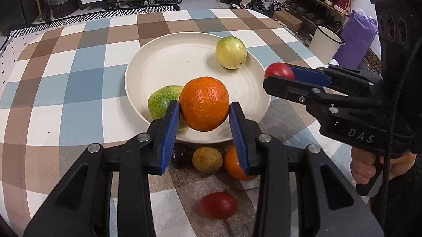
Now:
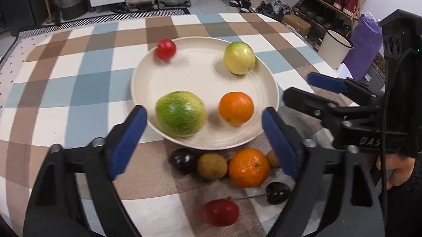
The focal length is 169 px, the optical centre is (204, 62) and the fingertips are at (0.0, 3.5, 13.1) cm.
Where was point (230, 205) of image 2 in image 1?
[227, 198]
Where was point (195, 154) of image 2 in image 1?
[190, 148]
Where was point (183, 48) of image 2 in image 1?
[175, 43]
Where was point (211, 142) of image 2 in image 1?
[206, 135]
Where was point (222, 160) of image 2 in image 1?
[217, 153]
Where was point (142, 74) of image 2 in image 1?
[135, 70]
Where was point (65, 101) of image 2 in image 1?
[59, 99]
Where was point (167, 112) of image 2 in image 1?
[160, 107]
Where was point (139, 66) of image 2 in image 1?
[132, 61]
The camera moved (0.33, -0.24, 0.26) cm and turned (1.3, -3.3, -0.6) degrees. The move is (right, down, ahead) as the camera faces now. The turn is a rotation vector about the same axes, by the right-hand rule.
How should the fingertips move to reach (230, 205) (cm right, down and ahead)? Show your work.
Same point in image 1: (227, 198)
Lens distortion: too large to triangulate
Depth ≈ 11.9 cm
Right of the camera ≈ 2.6 cm
Down from the camera ≈ 14.2 cm
From the fingertips = (right, down, depth) - fingertips = (2.6, 14.2, 11.9) - (0.0, 3.5, 13.1) = (2.6, 10.7, -1.2) cm
Between the fingers? no
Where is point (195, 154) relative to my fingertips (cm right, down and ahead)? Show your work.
Same point in image 1: (190, 148)
Lens distortion: too large to triangulate
Depth ≈ 17.1 cm
Right of the camera ≈ -1.0 cm
Down from the camera ≈ 10.5 cm
From the fingertips = (right, down, depth) - fingertips = (-1.0, 10.5, 17.1) - (0.0, 3.5, 13.1) = (-1.0, 7.0, 4.0) cm
Between the fingers? no
